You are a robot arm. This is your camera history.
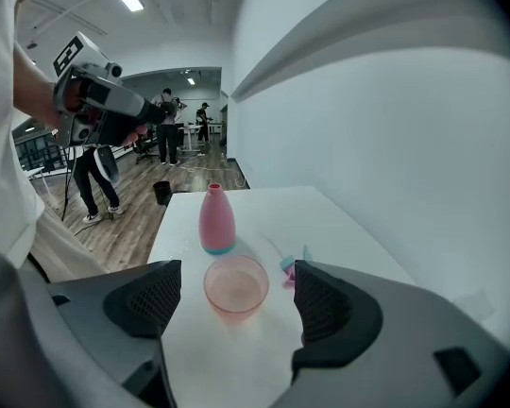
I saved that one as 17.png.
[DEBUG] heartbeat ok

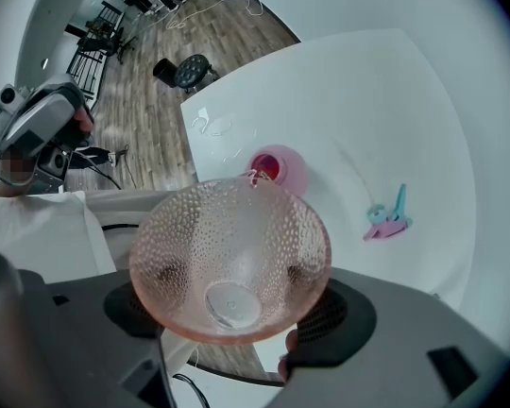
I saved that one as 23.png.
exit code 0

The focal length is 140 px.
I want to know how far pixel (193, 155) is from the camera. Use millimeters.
282 mm
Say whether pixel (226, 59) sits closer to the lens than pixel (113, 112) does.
Yes
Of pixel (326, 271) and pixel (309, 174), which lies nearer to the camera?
Pixel (326, 271)
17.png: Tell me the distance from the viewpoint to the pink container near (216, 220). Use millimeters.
267 mm
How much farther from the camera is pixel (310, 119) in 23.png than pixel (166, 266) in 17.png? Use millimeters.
151 mm
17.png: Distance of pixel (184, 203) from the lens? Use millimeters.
453 mm
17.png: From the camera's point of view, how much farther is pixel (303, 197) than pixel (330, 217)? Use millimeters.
107 mm
